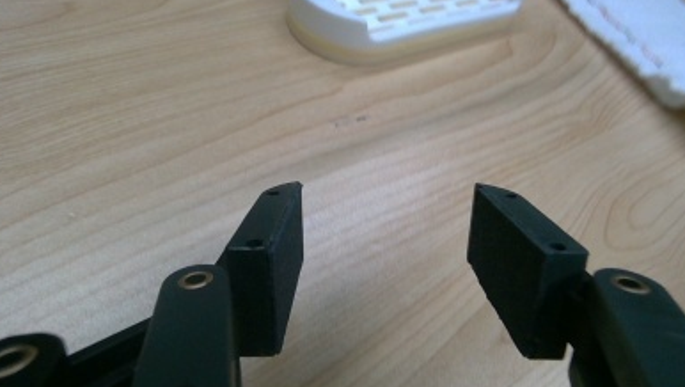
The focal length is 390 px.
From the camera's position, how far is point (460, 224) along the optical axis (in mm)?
157

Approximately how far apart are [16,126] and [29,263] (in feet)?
0.188

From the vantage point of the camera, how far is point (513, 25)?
265 millimetres

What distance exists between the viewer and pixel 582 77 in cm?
24.4

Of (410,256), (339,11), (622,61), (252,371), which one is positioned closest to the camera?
(252,371)

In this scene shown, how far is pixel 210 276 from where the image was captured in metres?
0.068

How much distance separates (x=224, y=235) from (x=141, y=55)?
100mm

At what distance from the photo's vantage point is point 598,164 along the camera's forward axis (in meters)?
0.197

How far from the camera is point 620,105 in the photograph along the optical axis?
0.769 ft

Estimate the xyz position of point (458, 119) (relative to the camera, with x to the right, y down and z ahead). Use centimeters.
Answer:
(5.9, -3.7, 19.4)

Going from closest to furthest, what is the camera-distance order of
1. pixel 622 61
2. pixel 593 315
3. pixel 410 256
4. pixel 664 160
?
pixel 593 315, pixel 410 256, pixel 664 160, pixel 622 61

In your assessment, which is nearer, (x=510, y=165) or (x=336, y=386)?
(x=336, y=386)

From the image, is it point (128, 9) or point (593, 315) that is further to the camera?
point (128, 9)

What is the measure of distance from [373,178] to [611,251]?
109 millimetres

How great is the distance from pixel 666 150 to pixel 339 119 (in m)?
0.193

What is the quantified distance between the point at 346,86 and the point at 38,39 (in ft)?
0.447

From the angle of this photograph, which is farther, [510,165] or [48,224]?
[510,165]

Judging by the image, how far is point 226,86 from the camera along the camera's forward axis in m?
0.174

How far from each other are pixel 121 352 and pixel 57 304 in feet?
0.217

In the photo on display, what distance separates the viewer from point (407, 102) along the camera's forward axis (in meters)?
0.194

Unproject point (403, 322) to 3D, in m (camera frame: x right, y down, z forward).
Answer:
(0.021, 0.043, 0.129)

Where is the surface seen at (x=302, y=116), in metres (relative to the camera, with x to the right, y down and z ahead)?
(-0.018, -0.035, 0.173)

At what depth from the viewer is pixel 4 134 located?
139 mm
